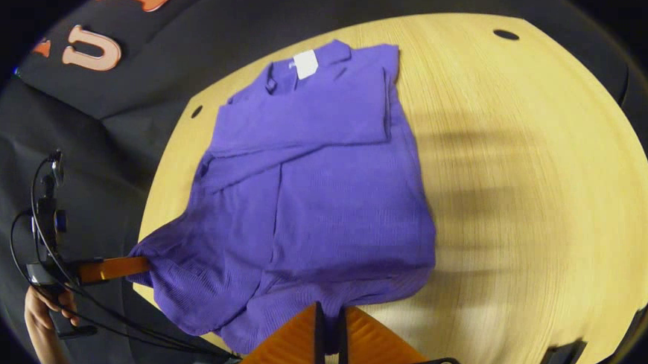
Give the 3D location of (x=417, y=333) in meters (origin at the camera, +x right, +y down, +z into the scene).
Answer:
(0.090, 0.158, 0.170)

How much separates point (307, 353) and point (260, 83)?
52.7 centimetres

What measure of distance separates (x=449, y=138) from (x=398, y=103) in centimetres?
8.7

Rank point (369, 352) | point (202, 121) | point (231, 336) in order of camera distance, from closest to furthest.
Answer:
1. point (369, 352)
2. point (231, 336)
3. point (202, 121)

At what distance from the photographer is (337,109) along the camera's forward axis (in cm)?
32.1

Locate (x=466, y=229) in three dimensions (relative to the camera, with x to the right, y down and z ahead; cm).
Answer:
(13.9, 4.8, 19.8)

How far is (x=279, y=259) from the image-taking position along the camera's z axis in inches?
10.26

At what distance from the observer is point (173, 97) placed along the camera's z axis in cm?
70.4

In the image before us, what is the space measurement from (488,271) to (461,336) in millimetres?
75

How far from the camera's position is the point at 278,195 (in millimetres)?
306

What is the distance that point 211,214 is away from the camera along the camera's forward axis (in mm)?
349

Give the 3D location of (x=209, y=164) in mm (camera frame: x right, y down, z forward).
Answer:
(-217, -44, 421)

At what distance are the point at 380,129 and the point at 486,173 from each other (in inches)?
5.25

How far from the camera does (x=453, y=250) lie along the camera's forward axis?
19.5 centimetres

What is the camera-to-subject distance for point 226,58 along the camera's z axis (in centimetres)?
56.6

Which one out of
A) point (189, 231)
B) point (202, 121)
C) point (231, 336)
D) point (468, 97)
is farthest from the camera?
point (202, 121)

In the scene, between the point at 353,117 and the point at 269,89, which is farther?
the point at 269,89

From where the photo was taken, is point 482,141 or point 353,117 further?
point 353,117

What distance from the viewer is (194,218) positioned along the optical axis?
0.357 metres

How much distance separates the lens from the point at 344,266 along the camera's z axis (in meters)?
0.227

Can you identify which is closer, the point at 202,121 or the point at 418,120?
the point at 418,120

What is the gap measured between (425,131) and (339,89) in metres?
0.157

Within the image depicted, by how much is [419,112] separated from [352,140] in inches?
3.96
